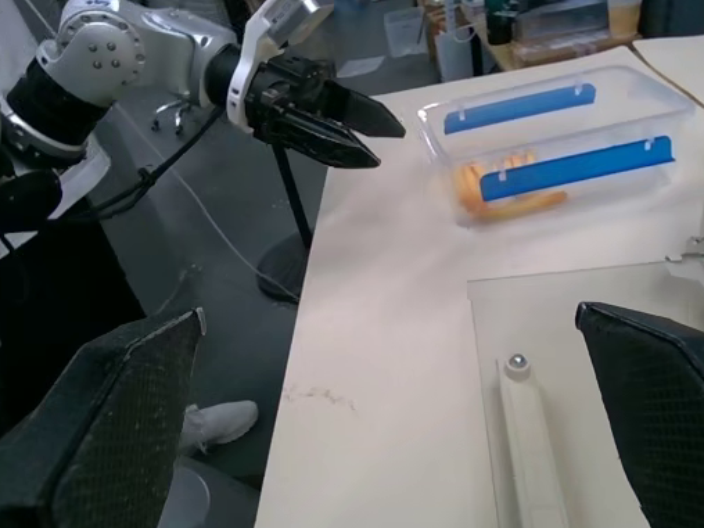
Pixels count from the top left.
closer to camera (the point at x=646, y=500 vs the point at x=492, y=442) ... the point at x=646, y=500
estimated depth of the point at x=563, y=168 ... 16.6 in
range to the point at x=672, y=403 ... 2.8 in
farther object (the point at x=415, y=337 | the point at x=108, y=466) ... the point at x=415, y=337
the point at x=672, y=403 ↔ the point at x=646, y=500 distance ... 0.7 in
